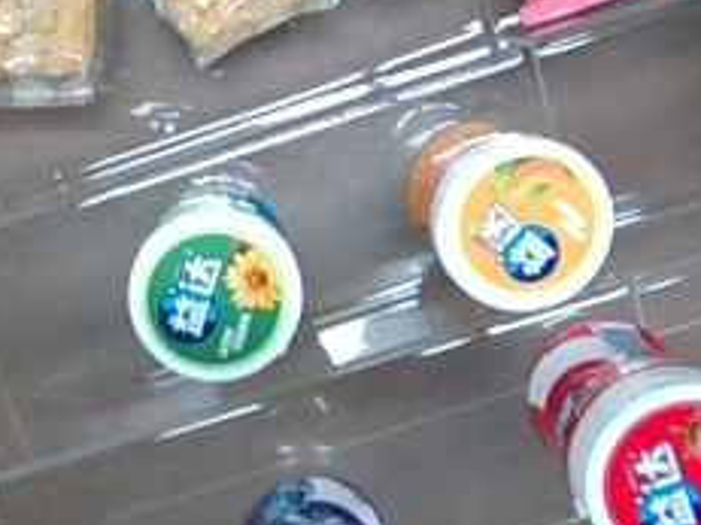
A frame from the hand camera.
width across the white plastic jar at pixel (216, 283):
5.4 cm
